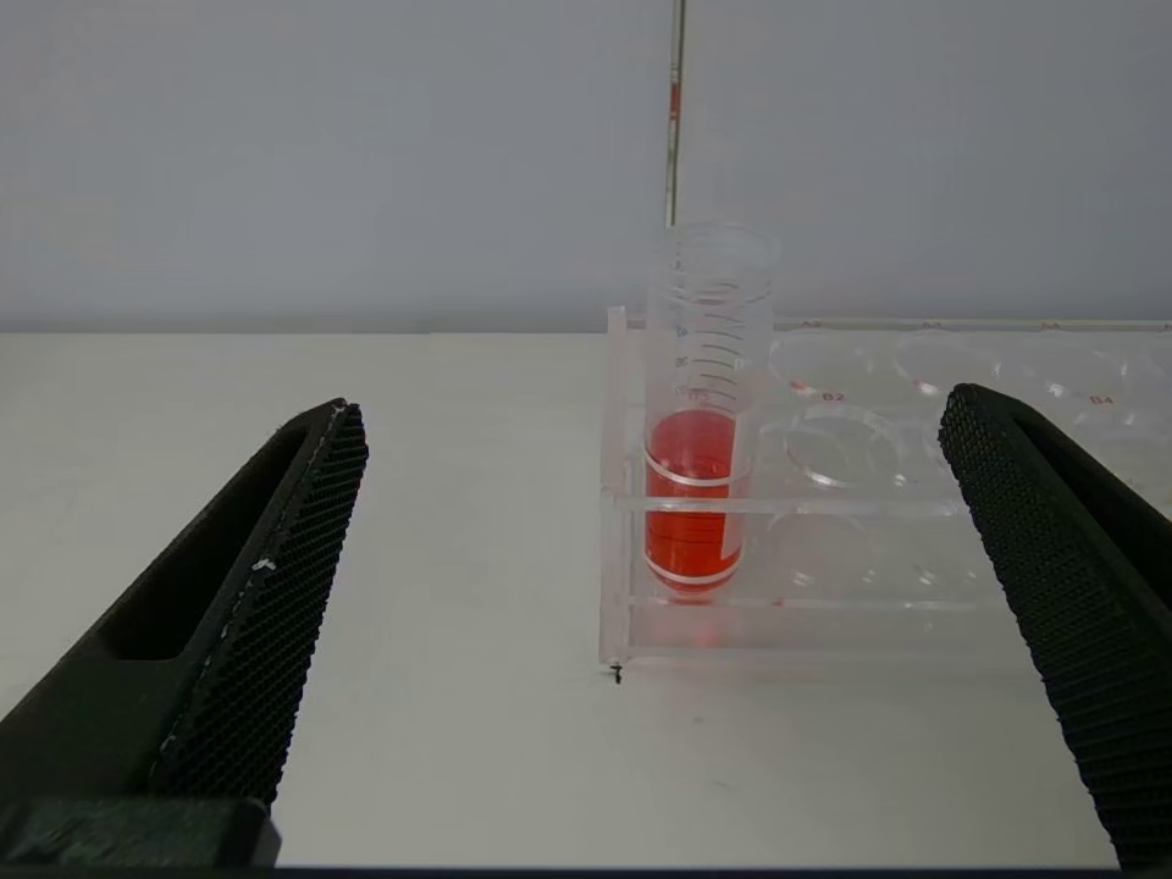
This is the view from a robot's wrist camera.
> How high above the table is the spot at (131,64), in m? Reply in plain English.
Relative to the table, the height of the spot at (131,64) is 0.116 metres.
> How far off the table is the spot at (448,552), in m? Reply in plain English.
Measured up from the table, the spot at (448,552) is at 0.000 metres.
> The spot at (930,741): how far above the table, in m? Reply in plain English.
The spot at (930,741) is 0.000 metres above the table.
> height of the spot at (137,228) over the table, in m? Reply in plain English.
Relative to the table, the height of the spot at (137,228) is 0.048 metres.
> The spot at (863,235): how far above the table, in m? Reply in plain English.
Relative to the table, the height of the spot at (863,235) is 0.041 metres.
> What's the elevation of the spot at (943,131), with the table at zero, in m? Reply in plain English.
Measured up from the table, the spot at (943,131) is at 0.085 metres.
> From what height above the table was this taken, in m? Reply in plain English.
The camera is 0.204 metres above the table.
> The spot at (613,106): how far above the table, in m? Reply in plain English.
The spot at (613,106) is 0.096 metres above the table.
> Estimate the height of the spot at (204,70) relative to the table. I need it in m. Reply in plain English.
Measured up from the table, the spot at (204,70) is at 0.113 metres.
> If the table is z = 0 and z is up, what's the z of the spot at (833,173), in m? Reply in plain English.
Relative to the table, the height of the spot at (833,173) is 0.068 metres.
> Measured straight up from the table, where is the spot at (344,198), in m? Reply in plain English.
The spot at (344,198) is 0.060 metres above the table.
